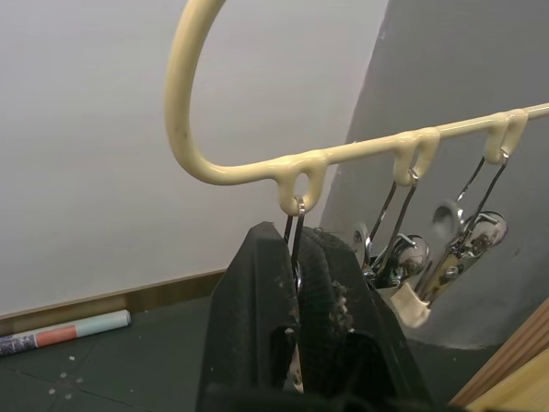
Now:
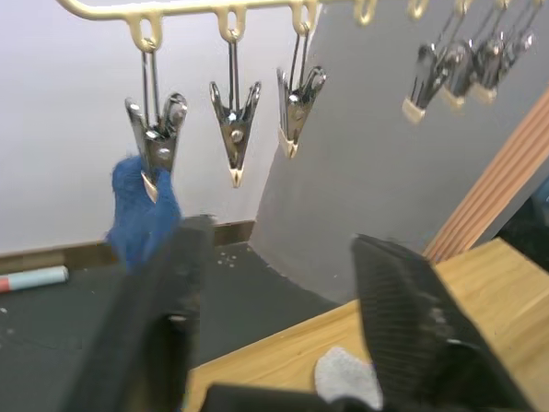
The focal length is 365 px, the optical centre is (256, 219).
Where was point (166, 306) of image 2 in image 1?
on the gripper
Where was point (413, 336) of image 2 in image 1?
on the gripper
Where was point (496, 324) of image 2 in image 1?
out of view
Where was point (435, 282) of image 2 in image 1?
on the gripper
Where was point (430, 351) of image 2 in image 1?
on the gripper
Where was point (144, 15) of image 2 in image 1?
moved
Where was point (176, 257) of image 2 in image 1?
on the gripper
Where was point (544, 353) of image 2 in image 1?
out of view
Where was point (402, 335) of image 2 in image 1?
on the gripper
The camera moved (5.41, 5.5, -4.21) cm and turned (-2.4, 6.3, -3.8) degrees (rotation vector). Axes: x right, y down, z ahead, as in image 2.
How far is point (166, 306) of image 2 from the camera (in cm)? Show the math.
Same point in image 1: it moves with the camera, so can't triangulate
Depth by eye: about 6.5 cm
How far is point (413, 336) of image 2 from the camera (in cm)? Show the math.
Same point in image 1: it moves with the camera, so can't triangulate
Depth by eye: about 6.8 cm
